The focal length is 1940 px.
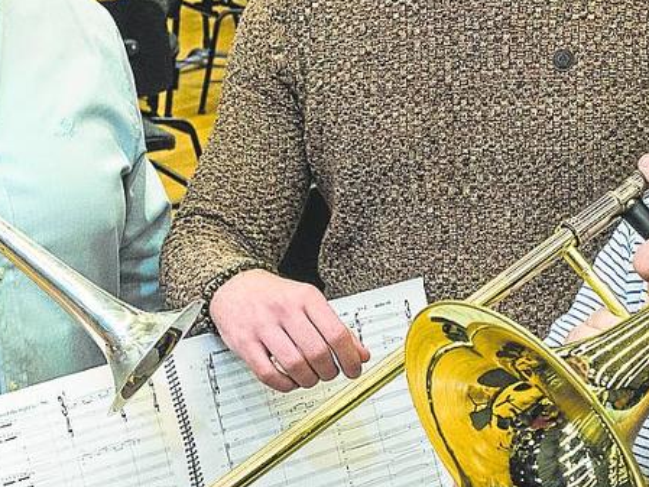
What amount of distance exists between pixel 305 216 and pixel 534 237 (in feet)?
1.73

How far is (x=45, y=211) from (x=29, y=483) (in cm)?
36

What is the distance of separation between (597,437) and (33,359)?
0.84m

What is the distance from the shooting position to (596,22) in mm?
2432

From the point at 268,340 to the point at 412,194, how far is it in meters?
0.35

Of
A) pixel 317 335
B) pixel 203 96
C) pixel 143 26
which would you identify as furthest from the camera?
pixel 203 96

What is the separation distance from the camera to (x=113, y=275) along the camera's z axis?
2.49 metres

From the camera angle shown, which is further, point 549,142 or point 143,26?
point 143,26

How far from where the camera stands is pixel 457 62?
2.47m

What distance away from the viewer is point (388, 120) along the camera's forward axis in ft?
8.16

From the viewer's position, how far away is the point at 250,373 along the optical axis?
2310 millimetres

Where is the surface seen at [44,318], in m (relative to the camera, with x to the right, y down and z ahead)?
(-0.33, 0.09, 2.34)

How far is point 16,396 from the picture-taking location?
217 centimetres

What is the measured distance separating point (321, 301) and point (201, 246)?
253 millimetres

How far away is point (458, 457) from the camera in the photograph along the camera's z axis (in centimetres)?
184

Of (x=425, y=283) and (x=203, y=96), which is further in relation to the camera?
(x=203, y=96)

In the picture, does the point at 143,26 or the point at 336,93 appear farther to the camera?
the point at 143,26

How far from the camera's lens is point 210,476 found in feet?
7.42

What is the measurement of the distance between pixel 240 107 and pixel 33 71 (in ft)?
0.97

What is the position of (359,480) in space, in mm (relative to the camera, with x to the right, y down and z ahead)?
(42, 287, 2380)

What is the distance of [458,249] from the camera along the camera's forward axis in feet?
8.11

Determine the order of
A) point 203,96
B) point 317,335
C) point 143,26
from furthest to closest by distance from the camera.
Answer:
point 203,96
point 143,26
point 317,335

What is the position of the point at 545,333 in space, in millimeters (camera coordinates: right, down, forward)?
(275, 111, 2423)
